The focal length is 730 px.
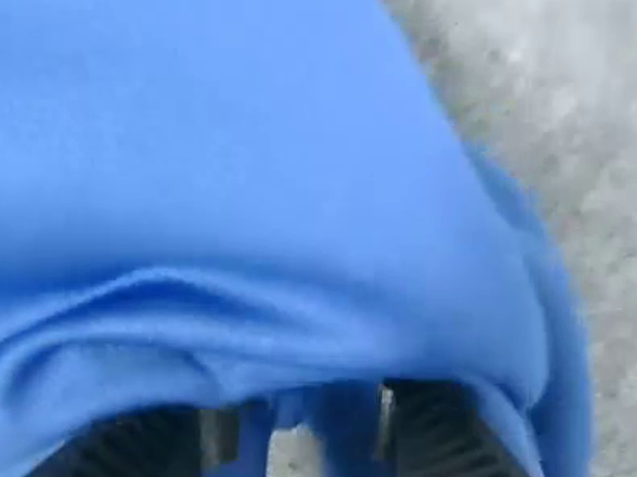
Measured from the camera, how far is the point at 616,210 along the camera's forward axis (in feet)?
0.559

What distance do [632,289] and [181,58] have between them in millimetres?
118

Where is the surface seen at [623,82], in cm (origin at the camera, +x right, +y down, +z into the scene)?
(6.7, -3.4, 16.4)

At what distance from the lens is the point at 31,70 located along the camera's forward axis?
0.414ft

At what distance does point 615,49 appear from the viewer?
162 mm

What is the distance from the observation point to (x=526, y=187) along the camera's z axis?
6.52 inches

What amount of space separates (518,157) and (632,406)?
7.1 cm

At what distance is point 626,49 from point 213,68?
0.305ft

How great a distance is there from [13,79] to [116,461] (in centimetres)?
6.9

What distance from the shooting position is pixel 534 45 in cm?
15.8

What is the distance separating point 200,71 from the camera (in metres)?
0.127

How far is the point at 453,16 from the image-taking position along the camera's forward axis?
0.504 feet

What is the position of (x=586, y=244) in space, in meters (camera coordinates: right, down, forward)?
(0.062, 0.001, 0.171)

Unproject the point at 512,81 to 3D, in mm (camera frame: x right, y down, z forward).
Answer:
(41, -34, 159)

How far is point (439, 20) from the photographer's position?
15.3 centimetres

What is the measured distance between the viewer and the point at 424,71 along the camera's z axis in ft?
0.509
